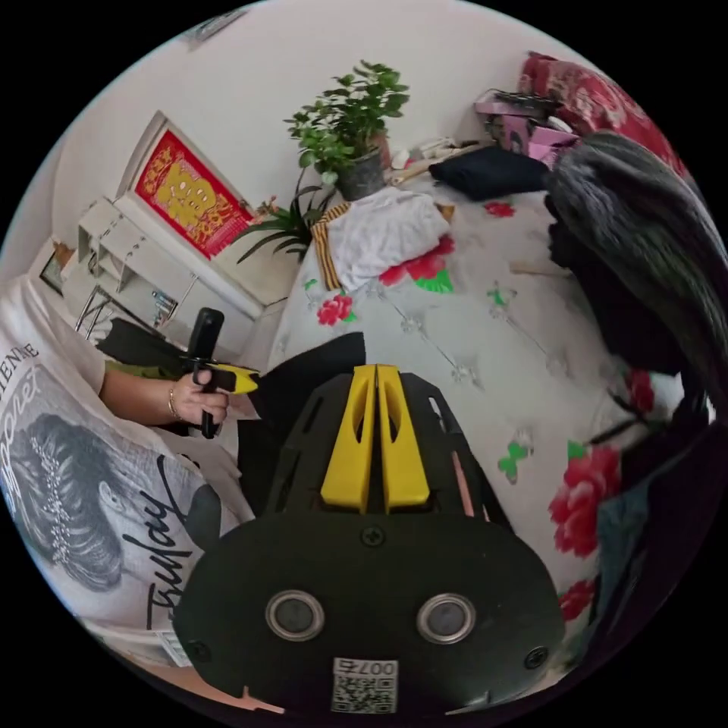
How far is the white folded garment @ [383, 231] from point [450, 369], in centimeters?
The estimated distance from point [450, 369] to the white folded garment @ [383, 231] is 29 centimeters.
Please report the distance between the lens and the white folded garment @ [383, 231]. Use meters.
The white folded garment @ [383, 231] sits 0.36 meters from the camera.
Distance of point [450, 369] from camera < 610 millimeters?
Yes.
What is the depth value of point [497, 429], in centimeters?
Point [497, 429] appears at a camera distance of 22 centimeters.
